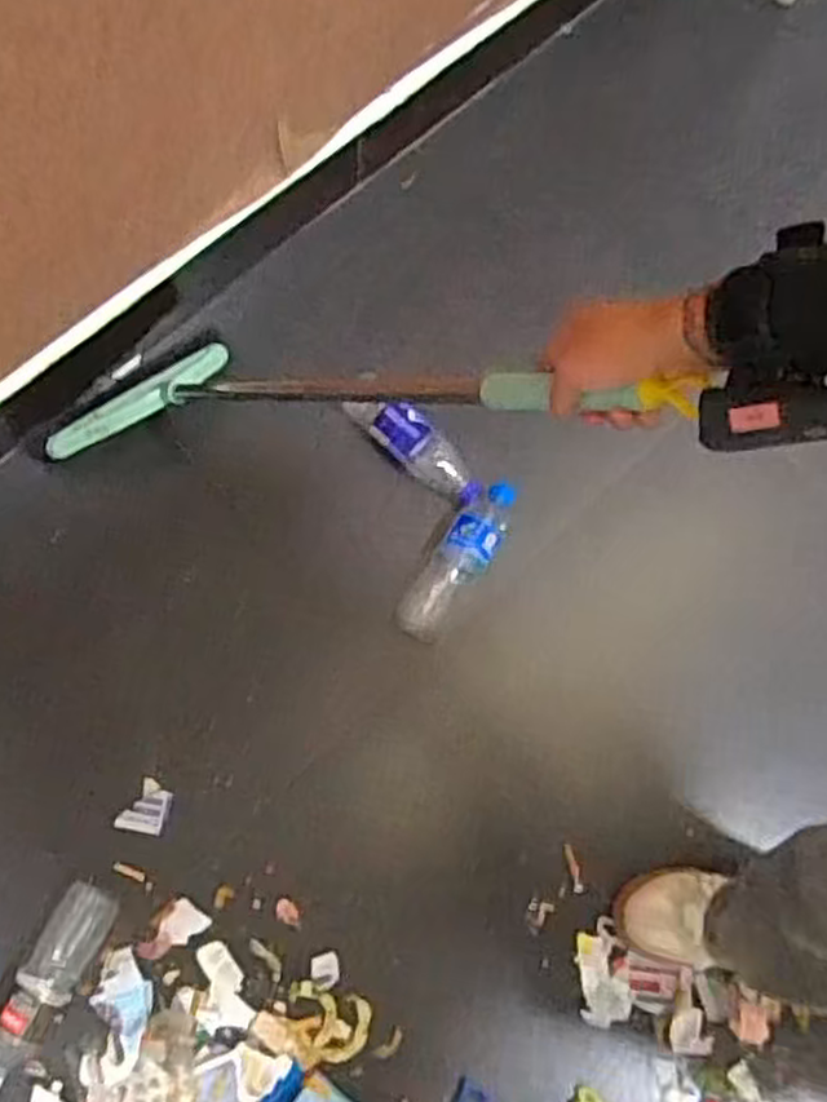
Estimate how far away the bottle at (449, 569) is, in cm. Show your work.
Endpoints: (507, 483), (407, 635)
Real size ~ 23.6 cm
Size in the image = sqrt((507 - 407)**2 + (635 - 483)**2) = 182 px
Focal length ~ 960 px
Distance from the camera = focal length * real size / size in the image = 960 * 23.6 / 182 = 124.5 cm
